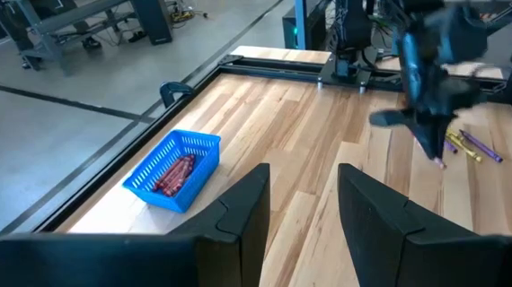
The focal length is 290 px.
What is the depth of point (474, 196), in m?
0.449
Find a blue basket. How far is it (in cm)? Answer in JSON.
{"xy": [183, 143], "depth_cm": 58.3}
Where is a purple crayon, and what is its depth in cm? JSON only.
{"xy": [489, 152], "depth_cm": 50.8}
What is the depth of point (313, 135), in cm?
60.6
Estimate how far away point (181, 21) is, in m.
4.135
